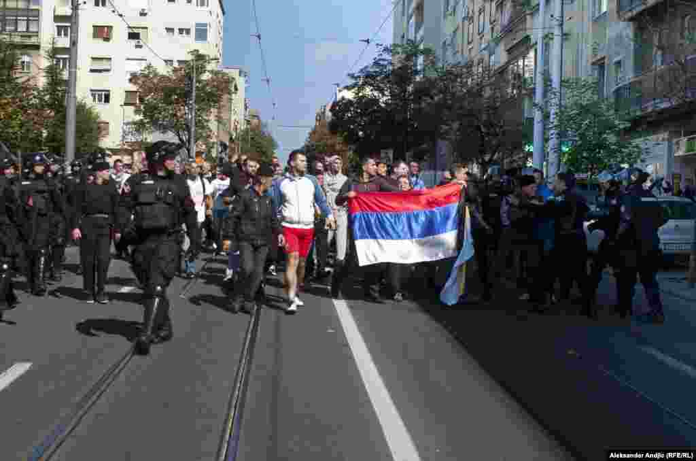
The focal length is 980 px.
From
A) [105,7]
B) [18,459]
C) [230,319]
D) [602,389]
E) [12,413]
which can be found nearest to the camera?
[18,459]

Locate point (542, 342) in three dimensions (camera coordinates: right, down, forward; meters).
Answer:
(1.93, 1.11, 9.73)

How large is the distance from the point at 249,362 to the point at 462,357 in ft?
6.16

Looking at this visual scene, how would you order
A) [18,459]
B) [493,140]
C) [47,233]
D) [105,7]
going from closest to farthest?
[18,459], [47,233], [493,140], [105,7]

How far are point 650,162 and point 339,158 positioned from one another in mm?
17447

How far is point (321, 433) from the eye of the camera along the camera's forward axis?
19.5ft

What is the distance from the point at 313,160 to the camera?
14648mm

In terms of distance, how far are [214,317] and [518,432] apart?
5414mm

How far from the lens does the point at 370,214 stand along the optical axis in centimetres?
1323

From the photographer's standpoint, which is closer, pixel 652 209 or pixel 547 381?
pixel 547 381

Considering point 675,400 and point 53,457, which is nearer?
point 53,457

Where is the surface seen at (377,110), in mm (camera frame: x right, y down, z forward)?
(1142, -4633, 37812)

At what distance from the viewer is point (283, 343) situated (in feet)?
30.0

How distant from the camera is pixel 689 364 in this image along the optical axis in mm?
8961

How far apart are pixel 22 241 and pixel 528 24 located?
31.6 m

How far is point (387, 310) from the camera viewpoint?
11.7 m

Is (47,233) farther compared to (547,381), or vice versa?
(47,233)

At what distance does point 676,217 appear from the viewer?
1902cm

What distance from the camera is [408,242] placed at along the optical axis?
13.1 meters

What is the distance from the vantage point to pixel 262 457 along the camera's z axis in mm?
5453

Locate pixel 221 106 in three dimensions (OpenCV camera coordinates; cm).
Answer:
(-840, -826, 6519)

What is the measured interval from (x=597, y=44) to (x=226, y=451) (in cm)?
3073

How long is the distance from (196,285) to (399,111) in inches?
950
